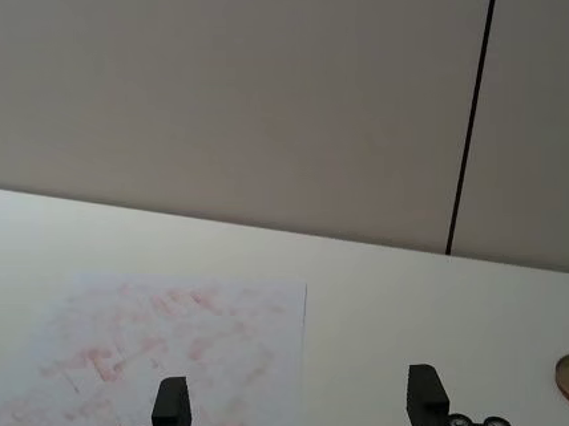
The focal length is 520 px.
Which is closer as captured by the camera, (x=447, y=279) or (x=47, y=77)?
(x=447, y=279)

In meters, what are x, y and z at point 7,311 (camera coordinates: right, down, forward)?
(-0.217, 0.077, 0.404)

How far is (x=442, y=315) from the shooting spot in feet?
1.364

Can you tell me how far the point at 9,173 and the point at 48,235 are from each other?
0.153 metres

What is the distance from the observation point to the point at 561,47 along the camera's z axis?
17.37 inches

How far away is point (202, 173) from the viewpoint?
566 mm

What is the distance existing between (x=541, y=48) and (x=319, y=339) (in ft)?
1.007

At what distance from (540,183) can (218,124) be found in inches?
12.53

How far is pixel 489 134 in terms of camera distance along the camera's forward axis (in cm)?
48.7

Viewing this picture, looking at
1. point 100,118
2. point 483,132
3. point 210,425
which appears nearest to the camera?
point 210,425

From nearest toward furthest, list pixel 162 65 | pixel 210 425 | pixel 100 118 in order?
pixel 210 425 → pixel 162 65 → pixel 100 118

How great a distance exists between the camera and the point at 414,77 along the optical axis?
482 mm

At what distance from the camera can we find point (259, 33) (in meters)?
0.498

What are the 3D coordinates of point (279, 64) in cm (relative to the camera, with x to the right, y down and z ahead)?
(-0.4, -14.0, 50.4)

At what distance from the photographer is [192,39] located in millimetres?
516

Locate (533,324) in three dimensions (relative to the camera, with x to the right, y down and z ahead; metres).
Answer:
(0.199, 0.089, 0.407)

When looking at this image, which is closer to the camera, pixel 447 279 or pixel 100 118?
pixel 447 279

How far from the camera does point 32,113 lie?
23.18 inches

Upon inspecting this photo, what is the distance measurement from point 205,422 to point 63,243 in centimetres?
28.1

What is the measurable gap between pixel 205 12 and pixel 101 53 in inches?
4.78

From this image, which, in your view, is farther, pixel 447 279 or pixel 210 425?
pixel 447 279

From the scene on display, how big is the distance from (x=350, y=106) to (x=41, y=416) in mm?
365

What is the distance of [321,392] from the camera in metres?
0.332
